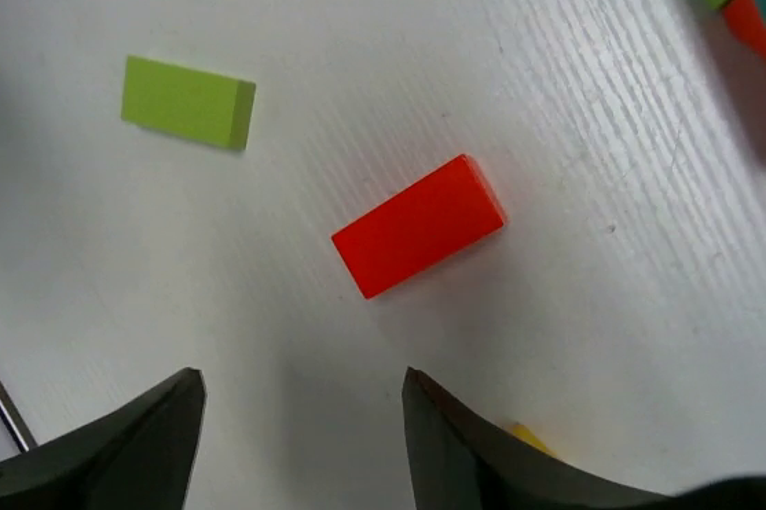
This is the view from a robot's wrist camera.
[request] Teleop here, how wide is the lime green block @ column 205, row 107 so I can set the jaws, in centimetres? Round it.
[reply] Around 2 cm
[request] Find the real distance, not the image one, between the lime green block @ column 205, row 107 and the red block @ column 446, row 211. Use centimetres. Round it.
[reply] Around 10 cm
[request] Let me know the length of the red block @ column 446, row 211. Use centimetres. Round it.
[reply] Around 5 cm
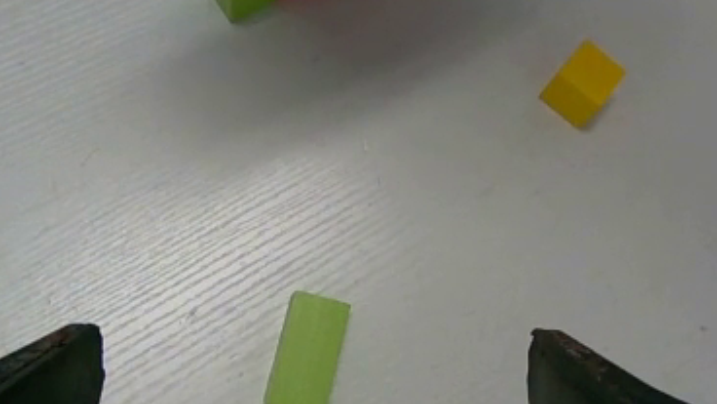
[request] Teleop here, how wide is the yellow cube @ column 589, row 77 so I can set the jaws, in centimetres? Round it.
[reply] Around 3 cm
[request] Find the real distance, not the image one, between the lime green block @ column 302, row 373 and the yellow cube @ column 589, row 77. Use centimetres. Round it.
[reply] Around 19 cm
